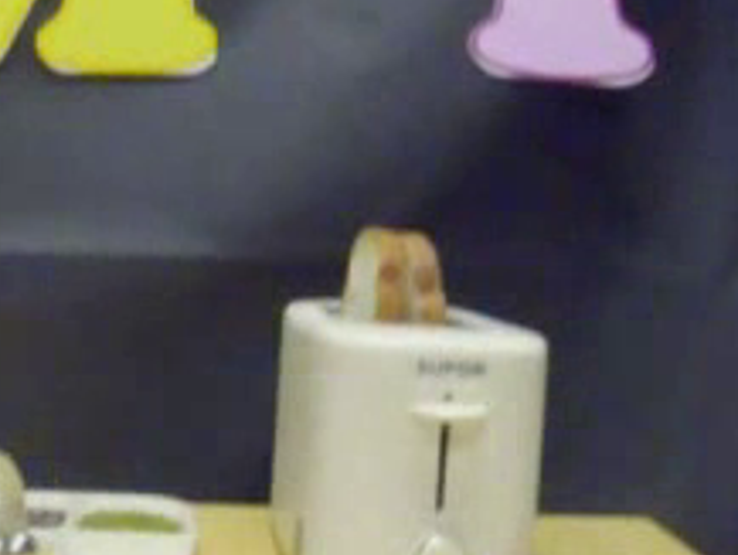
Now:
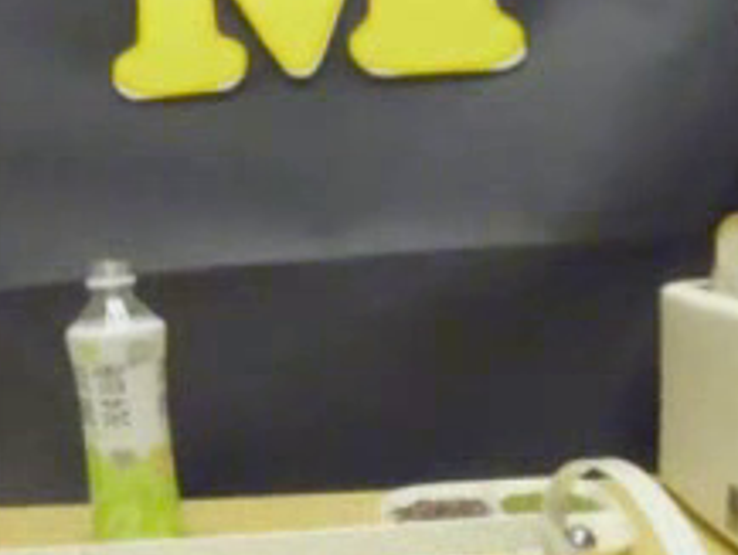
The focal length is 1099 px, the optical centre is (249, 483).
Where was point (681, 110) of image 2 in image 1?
[373, 128]
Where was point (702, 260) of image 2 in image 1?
[339, 280]
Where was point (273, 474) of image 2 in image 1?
out of view
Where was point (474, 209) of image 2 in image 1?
[126, 215]
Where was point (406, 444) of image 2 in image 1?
[26, 454]
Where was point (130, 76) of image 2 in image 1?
out of view
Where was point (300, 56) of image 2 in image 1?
out of view
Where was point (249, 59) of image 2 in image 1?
out of view
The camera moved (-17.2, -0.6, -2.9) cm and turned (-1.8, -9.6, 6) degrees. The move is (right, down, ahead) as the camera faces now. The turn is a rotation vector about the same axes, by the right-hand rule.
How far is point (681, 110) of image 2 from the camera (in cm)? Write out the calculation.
In image 1: (373, 128)
Lens distortion: too large to triangulate
Estimated depth ≈ 83.9 cm
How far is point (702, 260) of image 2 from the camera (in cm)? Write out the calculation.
In image 1: (339, 280)
Lens distortion: too large to triangulate
Estimated depth ≈ 87.3 cm
